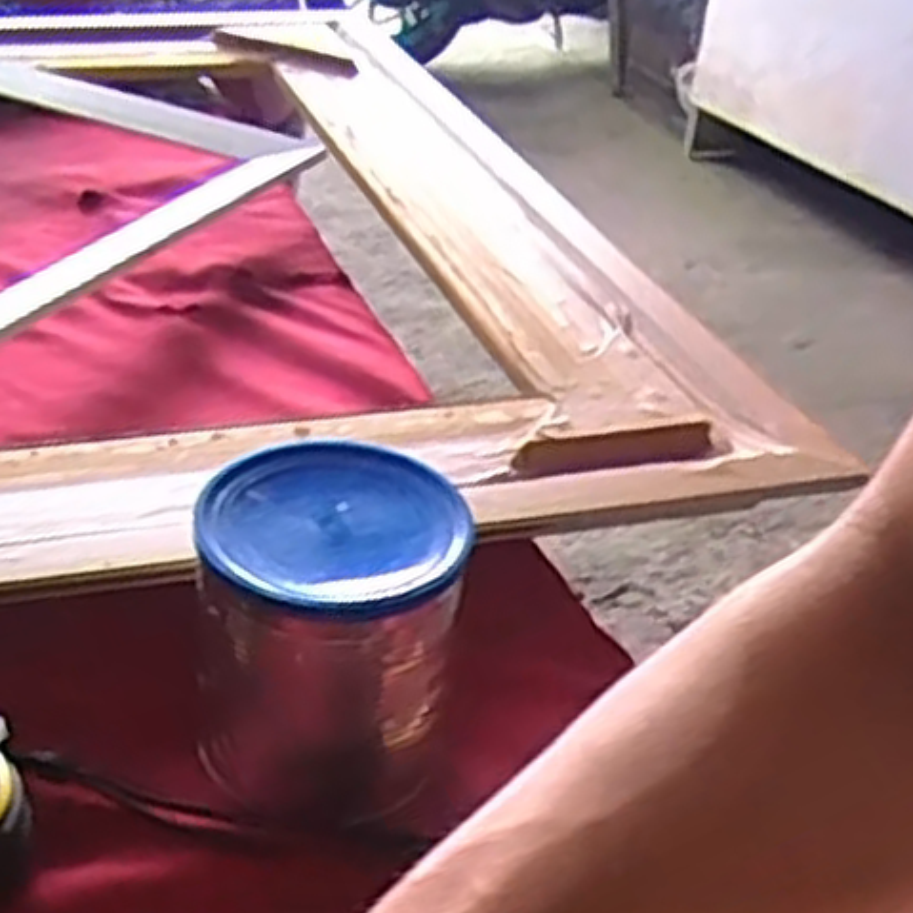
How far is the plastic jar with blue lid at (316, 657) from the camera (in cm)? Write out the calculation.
Opposite edges: (336, 440), (336, 824)
Real size ≈ 14.8 cm
Apparent size = 824 - 440 = 384 px
Focal length ≈ 1310 px
Depth = focal length · real size / apparent size = 1310 · 14.8 / 384 = 50.5 cm
